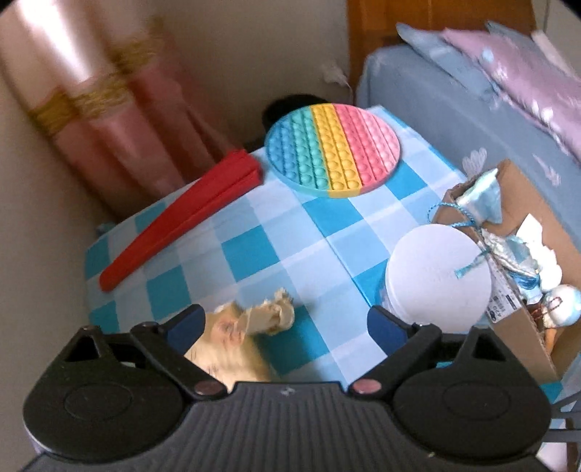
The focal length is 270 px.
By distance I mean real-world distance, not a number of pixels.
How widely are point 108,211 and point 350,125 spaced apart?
50.5 cm

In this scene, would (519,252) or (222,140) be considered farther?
(222,140)

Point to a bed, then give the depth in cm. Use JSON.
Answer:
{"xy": [472, 102], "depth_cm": 58.5}

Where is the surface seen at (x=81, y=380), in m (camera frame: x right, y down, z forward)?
(-0.054, 0.036, 0.049)

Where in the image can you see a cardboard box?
(527,254)

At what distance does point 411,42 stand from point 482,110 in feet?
1.322

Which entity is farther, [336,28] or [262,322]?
[336,28]

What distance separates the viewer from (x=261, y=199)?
0.349m

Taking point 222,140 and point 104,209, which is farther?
point 222,140

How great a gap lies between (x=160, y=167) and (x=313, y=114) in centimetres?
27.0

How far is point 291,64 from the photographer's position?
92.4cm

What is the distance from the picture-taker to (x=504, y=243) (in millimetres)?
205

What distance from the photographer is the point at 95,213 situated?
432 millimetres

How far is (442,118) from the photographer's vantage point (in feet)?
2.143

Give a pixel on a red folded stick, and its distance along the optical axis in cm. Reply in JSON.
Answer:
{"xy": [182, 218], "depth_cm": 33.3}

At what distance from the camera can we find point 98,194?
17.60 inches

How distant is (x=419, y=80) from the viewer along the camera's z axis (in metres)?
0.658

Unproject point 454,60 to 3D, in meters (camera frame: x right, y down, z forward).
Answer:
(0.557, -0.617, 0.620)

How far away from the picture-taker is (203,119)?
2.048 ft

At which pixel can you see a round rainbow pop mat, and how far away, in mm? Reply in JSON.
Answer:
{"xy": [332, 145], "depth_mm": 366}

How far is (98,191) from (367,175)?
49.2 centimetres
